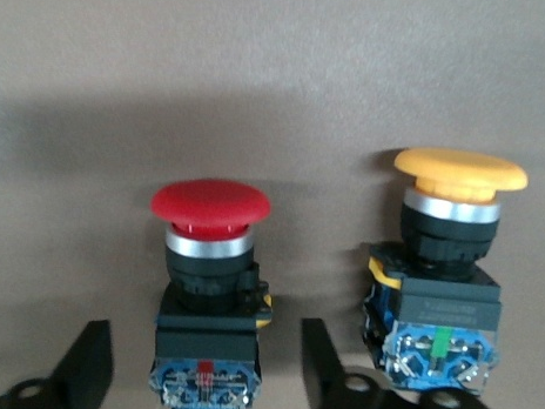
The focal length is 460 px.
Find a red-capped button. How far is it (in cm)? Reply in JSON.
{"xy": [210, 208], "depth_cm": 14.0}
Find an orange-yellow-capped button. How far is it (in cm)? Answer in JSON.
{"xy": [465, 176], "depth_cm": 13.6}
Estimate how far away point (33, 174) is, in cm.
16.6
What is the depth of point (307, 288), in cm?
17.2
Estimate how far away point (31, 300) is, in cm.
17.4
